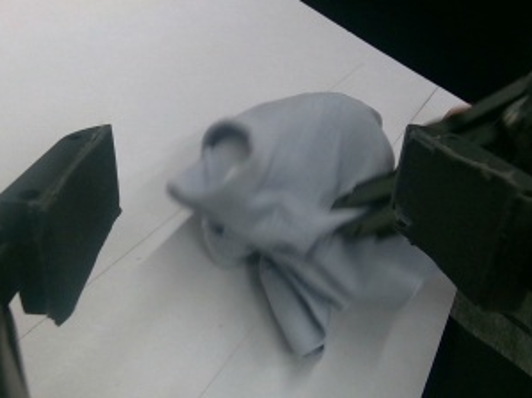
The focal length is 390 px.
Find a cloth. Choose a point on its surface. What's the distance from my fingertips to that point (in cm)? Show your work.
Where the fingertips would meet: pixel (264, 210), depth ≈ 11.4 cm
Cloth: pixel (299, 166), depth ≈ 22.2 cm
Forward = object depth − fingertip depth = 22.2 − 11.4 = 10.8 cm
Right of the fingertips ≈ 3.0 cm
Down from the fingertips ≈ -1.8 cm
Distance = √(forward² + right² + down²) = √(10.8² + 3.0² + (-1.8)²) = 11.4 cm
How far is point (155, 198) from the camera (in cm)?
28.7
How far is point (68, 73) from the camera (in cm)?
34.2
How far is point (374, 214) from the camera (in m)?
0.21
